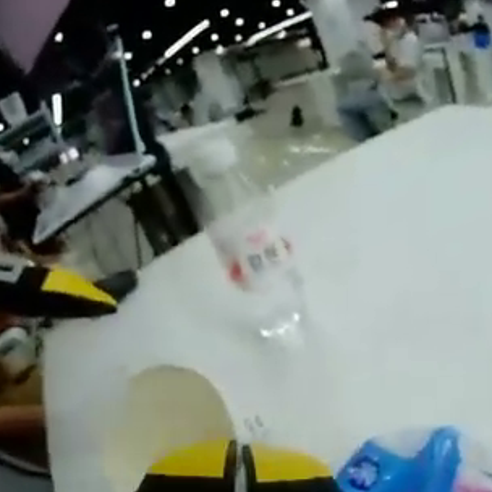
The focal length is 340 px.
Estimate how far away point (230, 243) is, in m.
0.261
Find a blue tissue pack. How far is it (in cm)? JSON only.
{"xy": [432, 483], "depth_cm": 11.1}
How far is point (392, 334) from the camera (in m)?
0.261
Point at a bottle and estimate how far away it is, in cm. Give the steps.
Location: (253, 248)
Endpoints: (220, 261), (285, 236)
Size in the image = √((285 - 220)² + (261 - 236)²) = 70 px
Actual size ≈ 5.5 cm
Depth = focal length × actual size / size in the image = 340 × 5.5 / 70 = 26.7 cm
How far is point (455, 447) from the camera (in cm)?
12.0
